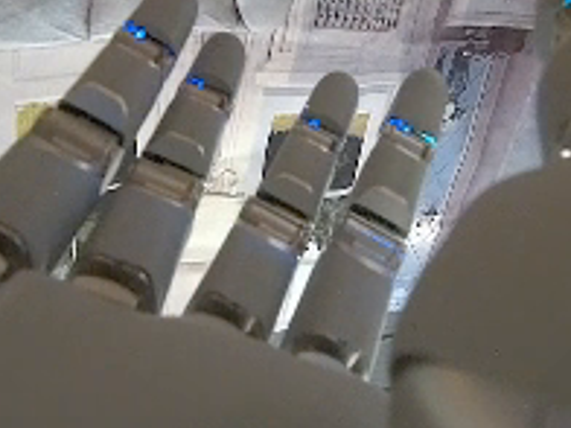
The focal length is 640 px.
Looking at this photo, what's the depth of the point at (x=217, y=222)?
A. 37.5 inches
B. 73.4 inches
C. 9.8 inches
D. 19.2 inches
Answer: A. 37.5 inches
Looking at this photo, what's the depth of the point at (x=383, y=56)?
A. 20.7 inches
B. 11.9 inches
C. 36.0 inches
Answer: C. 36.0 inches
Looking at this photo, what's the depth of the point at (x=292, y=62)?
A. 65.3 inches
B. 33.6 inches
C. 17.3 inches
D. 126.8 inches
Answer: B. 33.6 inches
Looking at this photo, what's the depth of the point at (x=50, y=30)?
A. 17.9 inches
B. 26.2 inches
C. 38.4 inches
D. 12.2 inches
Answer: B. 26.2 inches
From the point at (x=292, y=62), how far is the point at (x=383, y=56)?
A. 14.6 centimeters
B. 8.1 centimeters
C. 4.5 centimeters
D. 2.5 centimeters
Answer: A. 14.6 centimeters
